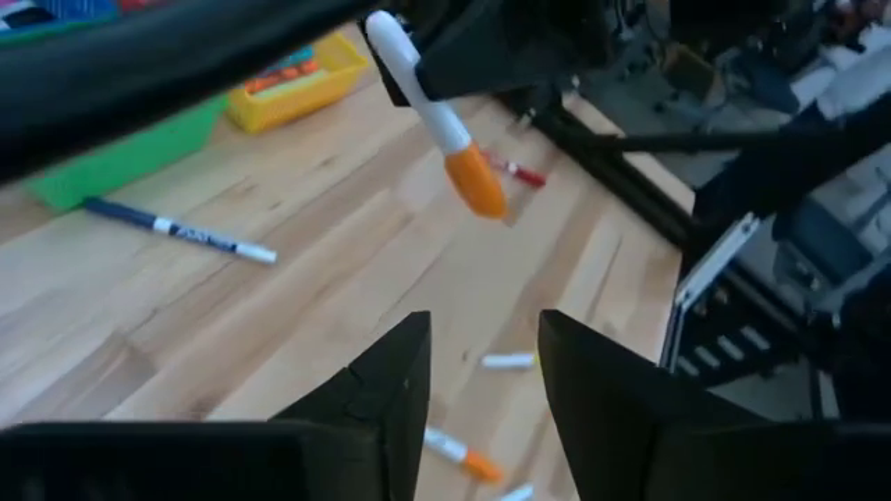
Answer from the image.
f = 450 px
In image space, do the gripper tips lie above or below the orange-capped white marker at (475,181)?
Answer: below
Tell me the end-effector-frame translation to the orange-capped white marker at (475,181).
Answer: left 1 mm, up 26 mm and forward 59 mm
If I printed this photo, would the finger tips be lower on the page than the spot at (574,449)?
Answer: no
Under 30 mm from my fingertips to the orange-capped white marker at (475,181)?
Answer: no
